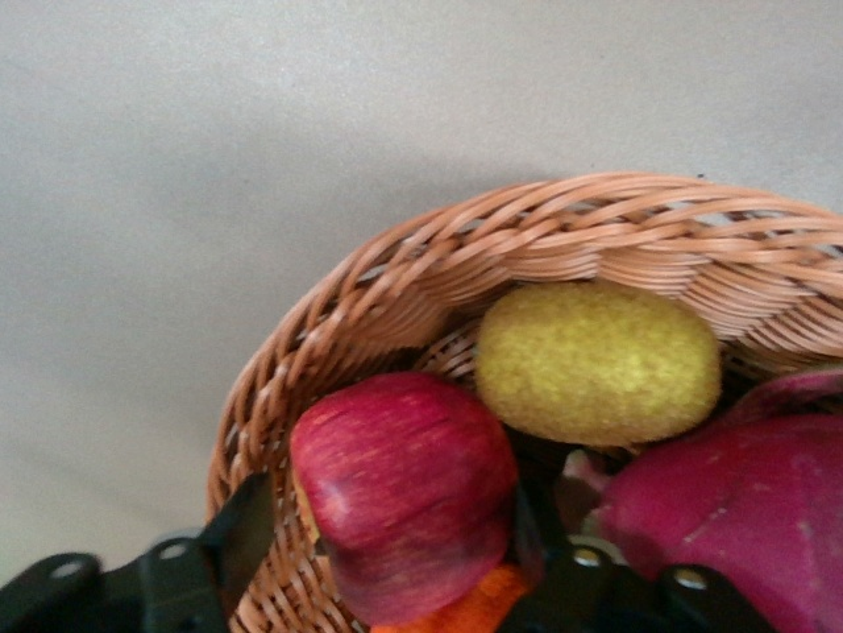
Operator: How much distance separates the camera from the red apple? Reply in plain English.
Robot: The distance from the camera to the red apple comes out to 0.129 m.
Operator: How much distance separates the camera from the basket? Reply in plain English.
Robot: The distance from the camera to the basket comes out to 0.133 m.
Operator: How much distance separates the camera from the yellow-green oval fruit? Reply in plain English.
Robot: The distance from the camera to the yellow-green oval fruit comes out to 0.128 m.
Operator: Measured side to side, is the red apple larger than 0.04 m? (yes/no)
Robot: yes
